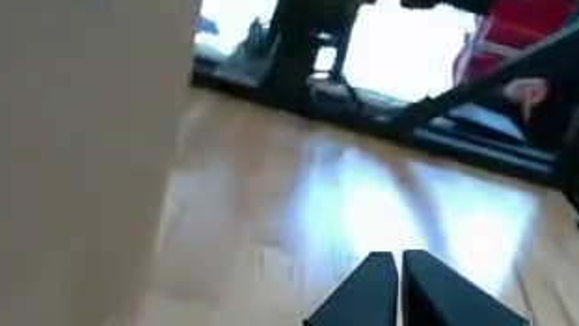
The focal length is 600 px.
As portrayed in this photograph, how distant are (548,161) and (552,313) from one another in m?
0.336

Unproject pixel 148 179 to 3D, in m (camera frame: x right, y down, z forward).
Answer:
(-0.074, 0.009, 0.329)

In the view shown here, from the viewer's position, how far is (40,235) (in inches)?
9.14

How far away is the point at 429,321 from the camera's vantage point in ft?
0.261

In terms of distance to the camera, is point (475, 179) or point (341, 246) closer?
point (341, 246)

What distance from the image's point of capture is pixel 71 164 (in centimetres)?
24.0

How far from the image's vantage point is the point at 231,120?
62.2 centimetres

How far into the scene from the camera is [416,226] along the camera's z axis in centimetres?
50.1

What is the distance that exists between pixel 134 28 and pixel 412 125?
489mm

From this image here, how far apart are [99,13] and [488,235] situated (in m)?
0.403

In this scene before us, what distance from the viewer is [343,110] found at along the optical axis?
2.250 feet

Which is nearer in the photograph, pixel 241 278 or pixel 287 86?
pixel 241 278

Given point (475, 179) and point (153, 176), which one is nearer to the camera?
point (153, 176)

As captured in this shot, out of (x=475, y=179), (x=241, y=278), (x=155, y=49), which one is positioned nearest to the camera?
(x=155, y=49)

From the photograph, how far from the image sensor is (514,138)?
2.370 feet

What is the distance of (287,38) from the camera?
679 millimetres

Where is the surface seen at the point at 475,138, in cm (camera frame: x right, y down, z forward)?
(22.2, -2.9, 70.0)

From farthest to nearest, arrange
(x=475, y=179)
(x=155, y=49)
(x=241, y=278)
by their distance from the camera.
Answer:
(x=475, y=179), (x=241, y=278), (x=155, y=49)

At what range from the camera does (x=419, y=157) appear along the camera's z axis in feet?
2.155

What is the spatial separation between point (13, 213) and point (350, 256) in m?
0.267

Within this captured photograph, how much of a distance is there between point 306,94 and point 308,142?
0.303 feet

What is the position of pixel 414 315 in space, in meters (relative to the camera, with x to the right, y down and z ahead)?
(0.018, 0.022, 0.086)

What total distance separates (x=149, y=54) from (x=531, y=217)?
0.442 metres
